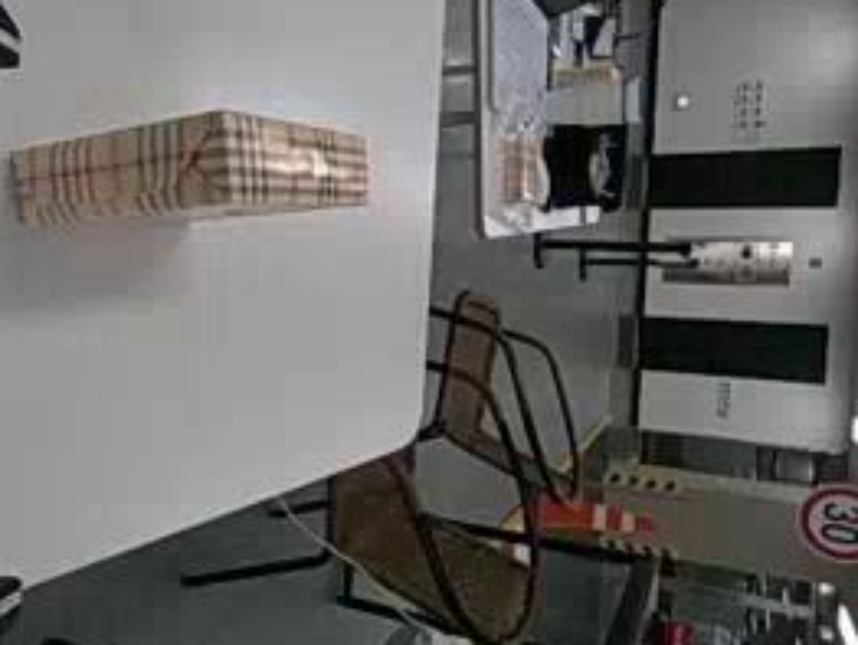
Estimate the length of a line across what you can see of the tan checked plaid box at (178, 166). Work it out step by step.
True size ≈ 14.1 cm
Opposite edges: (13, 178), (366, 154)
Apparent size = sqrt((366 - 13)^2 + (178 - 154)^2) = 354 px
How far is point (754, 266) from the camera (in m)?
8.965
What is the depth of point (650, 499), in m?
7.273
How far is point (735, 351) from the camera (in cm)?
905.4
